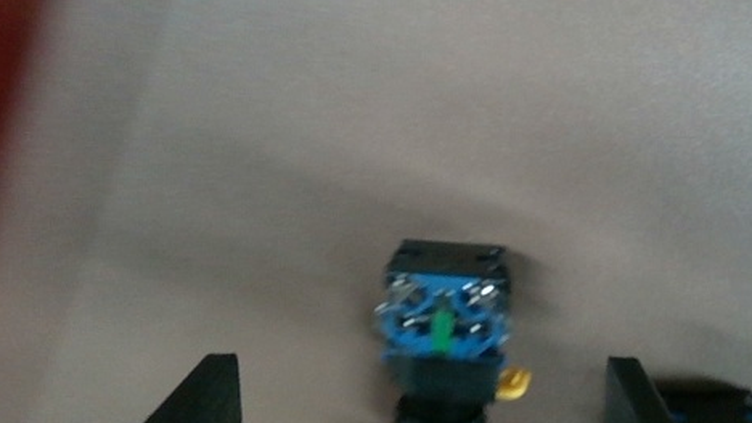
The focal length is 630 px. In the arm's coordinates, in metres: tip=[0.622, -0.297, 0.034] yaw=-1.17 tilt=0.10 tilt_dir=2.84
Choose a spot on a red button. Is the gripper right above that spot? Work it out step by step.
Red button: pixel (444, 386)
Spot straight below the gripper: (427, 379)
Offset right in the picture ≈ 0.005 m
Offset up in the picture ≈ -0.002 m
Picture right, in the arm's axes = (cos(yaw), sin(yaw)) = (cos(-1.17), sin(-1.17)) = (0.390, -0.921)
Picture up, in the arm's axes = (-sin(yaw), cos(yaw)) = (0.921, 0.390)
Move = offset right · picture right + offset up · picture up = 0.005 · (0.390, -0.921) + (-0.002) · (0.921, 0.390) = (0.000, -0.005) m
Target = tip + move = (0.622, -0.297) + (0.000, -0.005) = (0.622, -0.302) m
Distance to move = √(0.000² + (-0.005)²) = 0.005 m
Lined up (within 0.02 m)? 0.005 < 0.02, so yes
